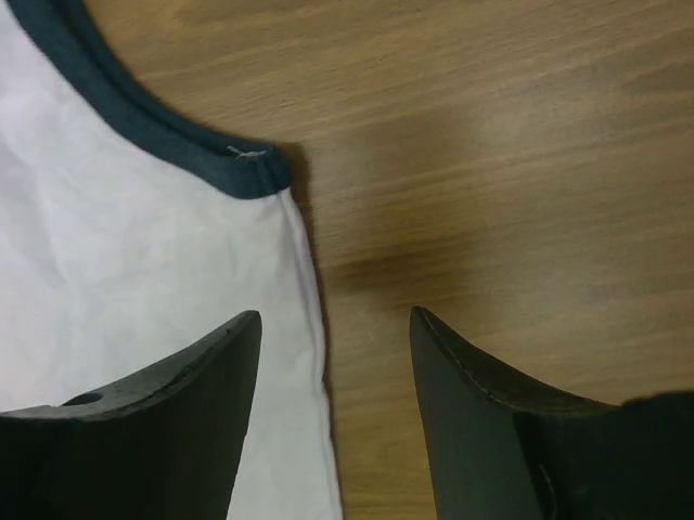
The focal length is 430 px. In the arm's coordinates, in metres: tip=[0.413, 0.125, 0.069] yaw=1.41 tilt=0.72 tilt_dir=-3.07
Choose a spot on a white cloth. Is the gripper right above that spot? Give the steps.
White cloth: pixel (128, 257)
Going straight down, the gripper lands at: (355, 291)
Gap right in the picture ≈ -0.111 m
Gap up in the picture ≈ 0.013 m
Picture right, in the arm's axes = (cos(yaw), sin(yaw)) = (cos(1.41), sin(1.41)) = (0.160, 0.987)
Picture up, in the arm's axes = (-sin(yaw), cos(yaw)) = (-0.987, 0.160)
Move = gap right · picture right + gap up · picture up = -0.111 · (0.160, 0.987) + 0.013 · (-0.987, 0.160) = (-0.031, -0.107) m
Goal = tip + move = (0.413, 0.125) + (-0.031, -0.107) = (0.382, 0.018) m
Distance to move = √((-0.031)² + (-0.107)²) = 0.111 m
Lined up (within 0.02 m)? 0.111 ≥ 0.02, so no
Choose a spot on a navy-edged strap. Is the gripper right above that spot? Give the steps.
Navy-edged strap: pixel (244, 168)
Going straight down, the gripper lands at: (355, 291)
Gap right in the picture ≈ -0.038 m
Gap up in the picture ≈ 0.052 m
Picture right, in the arm's axes = (cos(yaw), sin(yaw)) = (cos(1.41), sin(1.41)) = (0.160, 0.987)
Picture up, in the arm's axes = (-sin(yaw), cos(yaw)) = (-0.987, 0.160)
Move = gap right · picture right + gap up · picture up = -0.038 · (0.160, 0.987) + 0.052 · (-0.987, 0.160) = (-0.057, -0.029) m
Goal = tip + move = (0.413, 0.125) + (-0.057, -0.029) = (0.356, 0.096) m
Distance to move = √((-0.057)² + (-0.029)²) = 0.064 m
Lined up (within 0.02 m)? 0.064 ≥ 0.02, so no
